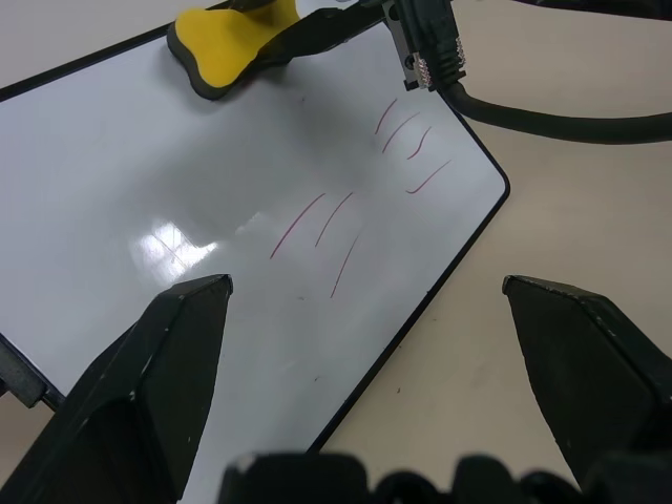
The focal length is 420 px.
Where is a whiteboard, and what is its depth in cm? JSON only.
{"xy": [158, 158], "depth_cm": 19.5}
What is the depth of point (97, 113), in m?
0.18
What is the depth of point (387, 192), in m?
0.27
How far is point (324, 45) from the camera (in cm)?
19.9
